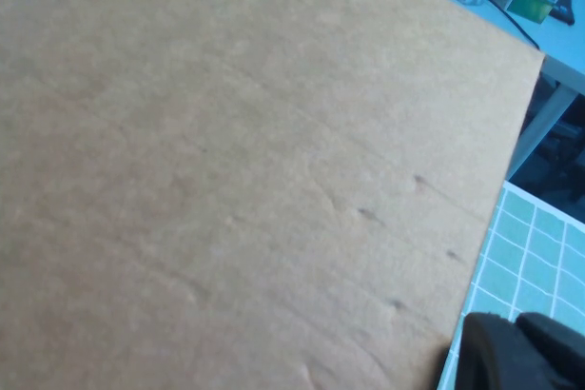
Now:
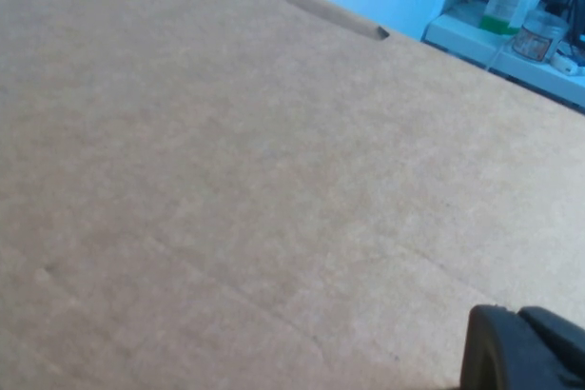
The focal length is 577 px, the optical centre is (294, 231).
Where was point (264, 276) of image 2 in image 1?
[72, 70]
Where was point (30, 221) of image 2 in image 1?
out of view
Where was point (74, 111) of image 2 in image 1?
out of view
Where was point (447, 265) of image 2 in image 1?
[269, 84]
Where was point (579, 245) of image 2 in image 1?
[399, 82]
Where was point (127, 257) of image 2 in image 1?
out of view
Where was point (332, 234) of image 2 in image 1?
[153, 44]
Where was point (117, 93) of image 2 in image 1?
out of view
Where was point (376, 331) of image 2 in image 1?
[186, 128]
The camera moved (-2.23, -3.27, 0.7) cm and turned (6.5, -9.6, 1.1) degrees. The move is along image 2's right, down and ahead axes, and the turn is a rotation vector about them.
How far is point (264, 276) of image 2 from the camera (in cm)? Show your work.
Same point in image 1: (72, 70)
Lens distortion: small
Corrected for the turn = (72, 70) rotated by (-6.5, 9.6, -1.1) degrees = (179, 148)
Parallax in y = 148 - 276 = -128 px
Pixels from centre = 148 - 231 = -83 px
Depth = (focal length * move down - pixels from centre * move ahead) / parallax = (577 * (-3.27) - (-83) * 0.7) / (-128) = (-1886.79 - (-58.1)) / (-128) = -1828.69 / (-128) = 14.3 cm
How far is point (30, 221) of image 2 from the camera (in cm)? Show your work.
Same point in image 1: out of view, so can't triangulate
Depth ~ 14.3 cm
